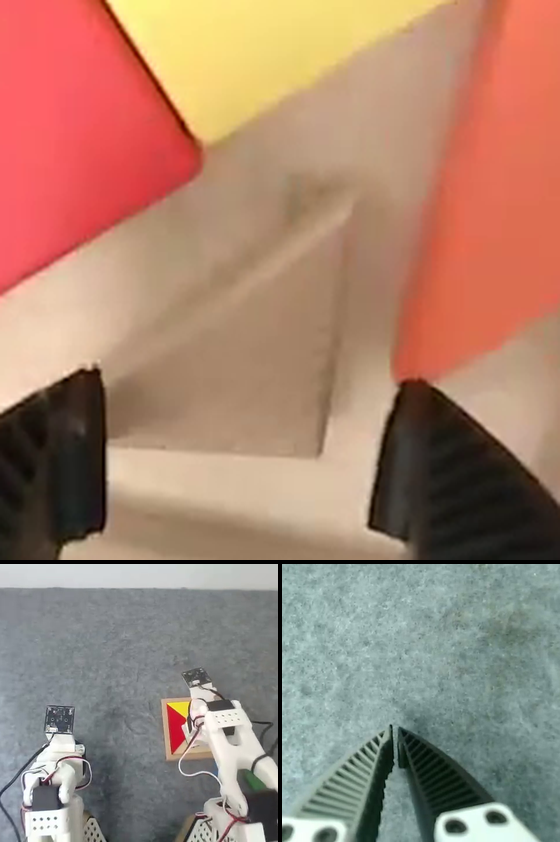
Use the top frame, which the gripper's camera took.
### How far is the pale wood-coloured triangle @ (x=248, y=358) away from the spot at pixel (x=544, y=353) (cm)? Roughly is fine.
4

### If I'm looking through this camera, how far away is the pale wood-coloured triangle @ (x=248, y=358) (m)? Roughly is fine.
0.13

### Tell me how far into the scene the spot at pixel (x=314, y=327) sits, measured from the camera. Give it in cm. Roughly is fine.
13

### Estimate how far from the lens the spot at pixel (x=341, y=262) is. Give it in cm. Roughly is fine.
12

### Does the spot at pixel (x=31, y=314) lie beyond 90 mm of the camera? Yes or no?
Yes

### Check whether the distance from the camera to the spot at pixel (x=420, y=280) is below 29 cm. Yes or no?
Yes

